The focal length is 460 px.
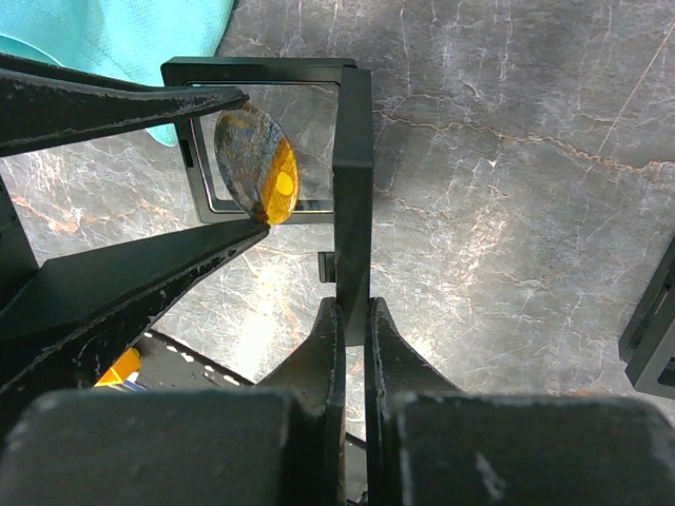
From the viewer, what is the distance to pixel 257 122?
14.9 centimetres

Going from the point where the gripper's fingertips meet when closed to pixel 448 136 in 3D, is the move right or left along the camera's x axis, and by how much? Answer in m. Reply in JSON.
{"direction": "right", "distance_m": 0.038}

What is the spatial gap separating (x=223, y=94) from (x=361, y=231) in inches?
2.65

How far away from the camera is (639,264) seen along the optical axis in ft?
0.572

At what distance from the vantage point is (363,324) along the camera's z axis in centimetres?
11.7

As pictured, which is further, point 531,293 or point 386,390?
point 531,293

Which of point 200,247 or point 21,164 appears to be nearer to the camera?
point 200,247

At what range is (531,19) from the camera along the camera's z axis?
15.1 centimetres

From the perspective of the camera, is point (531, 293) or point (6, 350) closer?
point (6, 350)

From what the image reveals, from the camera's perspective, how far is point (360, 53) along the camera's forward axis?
177 mm

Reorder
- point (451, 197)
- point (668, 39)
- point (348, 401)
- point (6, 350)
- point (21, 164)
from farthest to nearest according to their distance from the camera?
point (21, 164) > point (451, 197) > point (668, 39) > point (6, 350) > point (348, 401)

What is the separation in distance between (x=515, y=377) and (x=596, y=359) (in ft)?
0.127

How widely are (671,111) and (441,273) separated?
0.107 m

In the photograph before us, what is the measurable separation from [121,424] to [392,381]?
0.054 metres

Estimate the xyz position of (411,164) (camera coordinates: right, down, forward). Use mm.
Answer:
(32, -37, 190)

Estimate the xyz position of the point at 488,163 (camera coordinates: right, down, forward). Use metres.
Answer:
(0.060, -0.035, 0.178)

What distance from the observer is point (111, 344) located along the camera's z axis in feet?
0.409

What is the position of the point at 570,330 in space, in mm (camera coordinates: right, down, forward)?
(105, 35, 199)

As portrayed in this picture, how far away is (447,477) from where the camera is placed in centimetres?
3.0

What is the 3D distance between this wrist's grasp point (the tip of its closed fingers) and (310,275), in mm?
92

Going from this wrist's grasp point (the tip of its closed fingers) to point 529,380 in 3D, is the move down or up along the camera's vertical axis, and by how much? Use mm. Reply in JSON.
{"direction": "down", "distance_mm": 45}

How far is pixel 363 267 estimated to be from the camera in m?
0.126

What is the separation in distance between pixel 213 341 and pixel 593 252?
22.1cm

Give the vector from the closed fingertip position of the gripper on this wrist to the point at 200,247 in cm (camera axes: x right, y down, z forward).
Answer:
(-5.1, -1.9, 0.2)

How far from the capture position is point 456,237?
0.198m

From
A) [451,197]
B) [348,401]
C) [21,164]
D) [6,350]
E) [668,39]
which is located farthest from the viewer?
[21,164]

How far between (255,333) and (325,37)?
0.169m
